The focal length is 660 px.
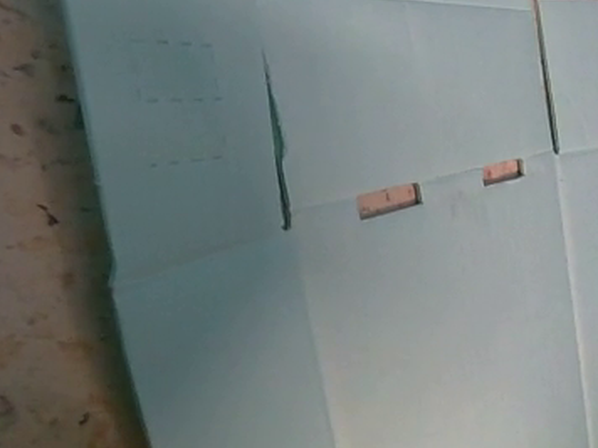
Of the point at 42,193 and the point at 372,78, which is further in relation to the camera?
the point at 372,78

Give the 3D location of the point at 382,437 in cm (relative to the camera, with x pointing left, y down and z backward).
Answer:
(-1.8, 4.5, -13.5)

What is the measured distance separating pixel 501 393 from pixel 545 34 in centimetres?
10.2

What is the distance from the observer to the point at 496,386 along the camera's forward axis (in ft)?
0.532

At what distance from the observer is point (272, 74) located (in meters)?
0.123

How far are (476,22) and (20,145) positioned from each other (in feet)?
0.368

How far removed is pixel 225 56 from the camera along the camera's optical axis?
0.116 m

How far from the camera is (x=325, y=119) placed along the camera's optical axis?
0.427 feet

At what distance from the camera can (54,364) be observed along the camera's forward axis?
95 mm

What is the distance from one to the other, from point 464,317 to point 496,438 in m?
0.035

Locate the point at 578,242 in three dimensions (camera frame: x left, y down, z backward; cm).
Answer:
(-8.7, 0.6, -19.4)

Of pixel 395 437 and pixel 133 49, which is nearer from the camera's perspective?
pixel 133 49

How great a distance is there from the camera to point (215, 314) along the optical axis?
112 mm

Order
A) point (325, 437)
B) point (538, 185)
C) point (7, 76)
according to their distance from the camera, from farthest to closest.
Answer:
point (538, 185), point (325, 437), point (7, 76)

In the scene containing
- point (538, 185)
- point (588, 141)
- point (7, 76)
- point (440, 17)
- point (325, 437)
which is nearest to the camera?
point (7, 76)

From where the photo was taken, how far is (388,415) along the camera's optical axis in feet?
0.448

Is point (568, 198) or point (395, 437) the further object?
point (568, 198)

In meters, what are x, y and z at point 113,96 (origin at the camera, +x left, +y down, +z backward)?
(0.027, -0.019, -0.103)

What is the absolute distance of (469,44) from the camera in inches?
6.27

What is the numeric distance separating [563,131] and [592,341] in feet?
0.221

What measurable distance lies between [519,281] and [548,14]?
79mm

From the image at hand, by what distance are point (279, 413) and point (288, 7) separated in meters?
0.075

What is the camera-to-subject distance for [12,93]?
0.310 feet
